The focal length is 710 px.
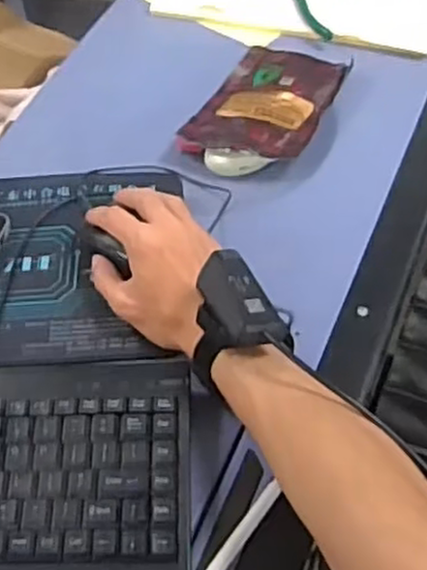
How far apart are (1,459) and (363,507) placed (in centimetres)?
23.3

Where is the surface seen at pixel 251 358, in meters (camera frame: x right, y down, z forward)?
(0.023, 0.046, 0.442)

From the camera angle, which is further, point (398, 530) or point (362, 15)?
point (362, 15)

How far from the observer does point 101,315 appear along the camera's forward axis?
53.9cm

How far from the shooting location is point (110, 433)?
1.466ft

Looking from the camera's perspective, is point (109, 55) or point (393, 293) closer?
point (393, 293)

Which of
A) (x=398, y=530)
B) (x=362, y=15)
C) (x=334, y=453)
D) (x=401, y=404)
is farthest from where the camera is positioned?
(x=362, y=15)

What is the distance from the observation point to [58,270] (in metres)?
0.569

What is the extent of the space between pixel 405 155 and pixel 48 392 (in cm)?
38.1

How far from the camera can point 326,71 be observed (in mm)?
714

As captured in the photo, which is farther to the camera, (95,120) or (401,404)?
(95,120)

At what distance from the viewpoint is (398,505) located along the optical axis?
12.42 inches

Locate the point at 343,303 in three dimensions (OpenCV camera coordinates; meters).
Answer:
(0.096, 0.015, 0.543)

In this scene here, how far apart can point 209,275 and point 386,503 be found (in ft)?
0.635

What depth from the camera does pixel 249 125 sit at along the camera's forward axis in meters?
0.676

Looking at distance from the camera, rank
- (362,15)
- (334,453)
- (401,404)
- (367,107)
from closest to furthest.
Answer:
1. (334,453)
2. (401,404)
3. (367,107)
4. (362,15)

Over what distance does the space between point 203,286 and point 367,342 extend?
13.8 cm

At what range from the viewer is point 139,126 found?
0.719 m

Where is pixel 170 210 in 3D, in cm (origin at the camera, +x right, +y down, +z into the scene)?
(-3.2, -5.5, 53.1)

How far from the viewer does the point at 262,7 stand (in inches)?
31.41

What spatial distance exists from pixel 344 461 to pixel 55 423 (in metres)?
0.197

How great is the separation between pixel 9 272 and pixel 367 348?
286 mm

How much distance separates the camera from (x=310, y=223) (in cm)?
60.3
